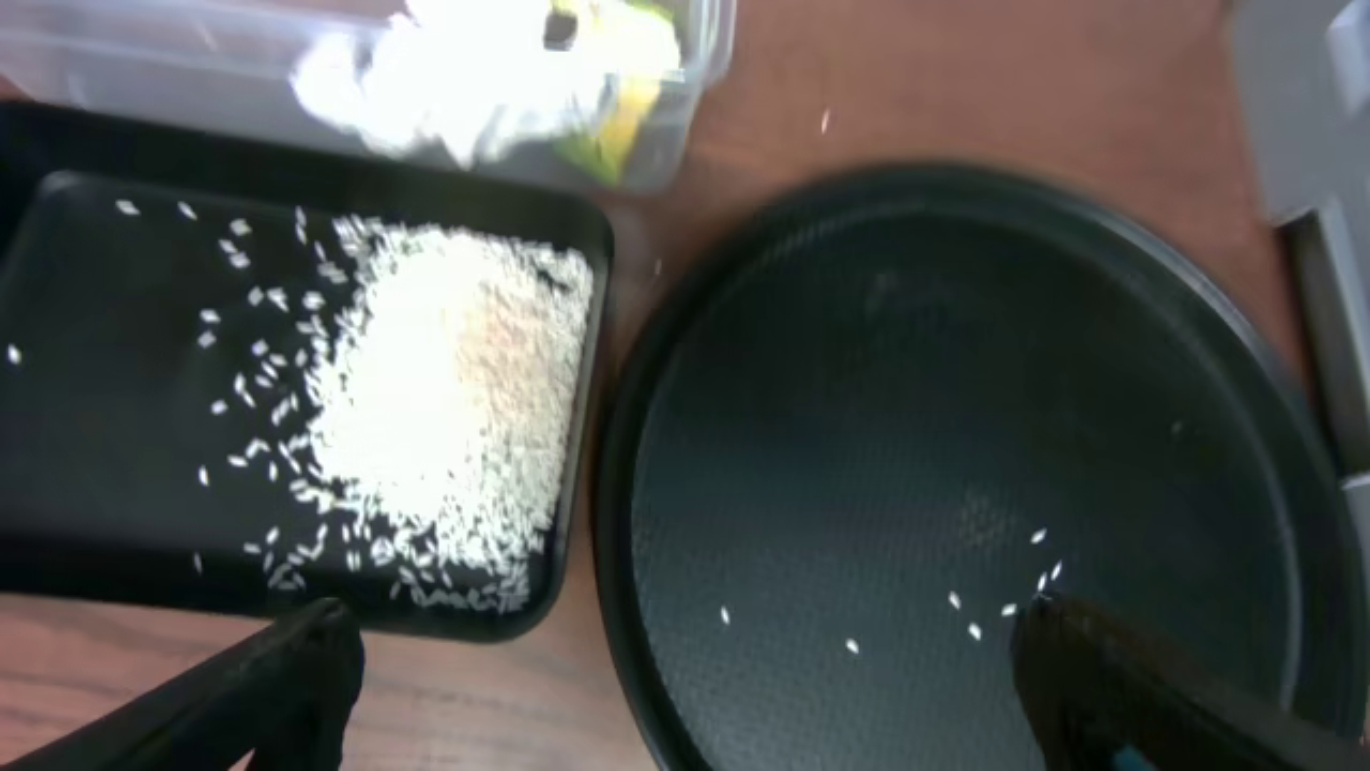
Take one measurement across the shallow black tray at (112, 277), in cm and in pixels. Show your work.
Real size ≈ 19.1 cm
Edge pixels: (260, 613), (309, 153)
Size in pixels = √((309 - 260)² + (613 - 153)²) = 463 px
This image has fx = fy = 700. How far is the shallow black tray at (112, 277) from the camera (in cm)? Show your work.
Depth = focal length · real size / size in pixels = 700 · 19.1 / 463 = 28.9 cm
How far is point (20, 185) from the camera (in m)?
0.30
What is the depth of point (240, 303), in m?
0.31
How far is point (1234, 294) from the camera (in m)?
0.38
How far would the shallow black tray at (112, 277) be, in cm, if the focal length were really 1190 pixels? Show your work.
Depth = focal length · real size / size in pixels = 1190 · 19.1 / 463 = 49.1 cm
